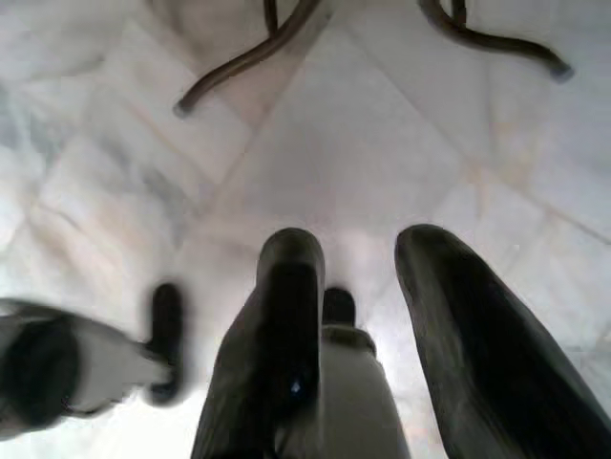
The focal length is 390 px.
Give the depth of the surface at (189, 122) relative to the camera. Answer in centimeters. About 66.4 centimeters.
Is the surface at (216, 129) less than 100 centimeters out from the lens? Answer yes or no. Yes.
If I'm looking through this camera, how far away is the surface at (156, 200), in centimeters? About 66.6 centimeters.
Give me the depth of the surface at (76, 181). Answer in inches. About 26.8 inches.
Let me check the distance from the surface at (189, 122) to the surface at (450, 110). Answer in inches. About 17.2 inches.
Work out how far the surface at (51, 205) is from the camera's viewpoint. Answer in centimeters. About 68.5 centimeters.
